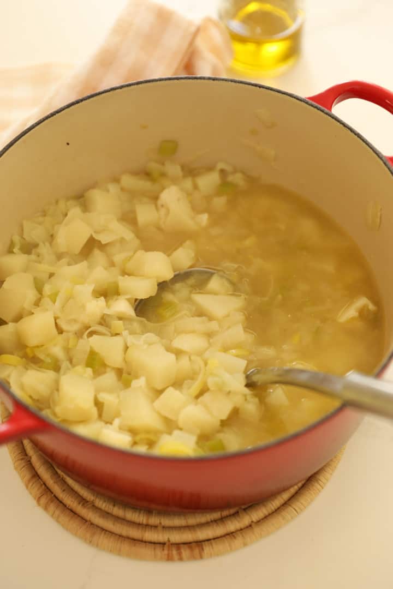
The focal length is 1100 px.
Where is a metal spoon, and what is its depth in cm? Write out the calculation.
Pixel: (172, 281)
Opposite edges: (134, 307), (217, 270)
Size in pixels = sqrt((217 - 134)^2 + (307 - 270)^2) = 91 px
True size ≈ 6.3 cm
Depth = focal length * true size / size in pixels = 1100 * 6.3 / 91 = 76.2 cm
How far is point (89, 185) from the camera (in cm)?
80.9
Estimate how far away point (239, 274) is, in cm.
76.0
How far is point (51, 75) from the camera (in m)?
0.870
